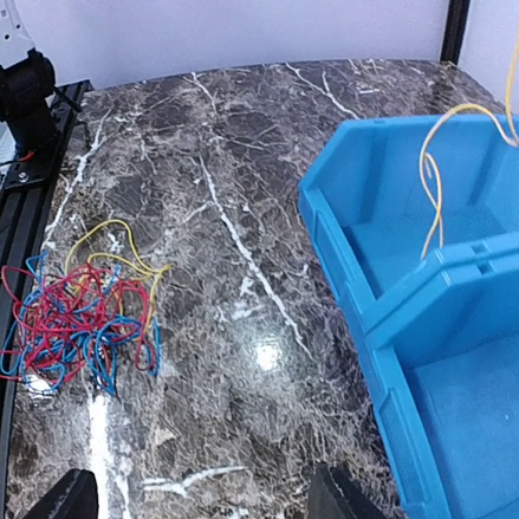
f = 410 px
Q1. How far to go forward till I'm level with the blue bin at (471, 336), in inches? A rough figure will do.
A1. Close to 6 in.

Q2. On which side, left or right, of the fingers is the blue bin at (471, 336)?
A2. Right, I think.

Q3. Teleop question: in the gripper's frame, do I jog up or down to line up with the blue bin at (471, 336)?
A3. It's down in the gripper's frame.

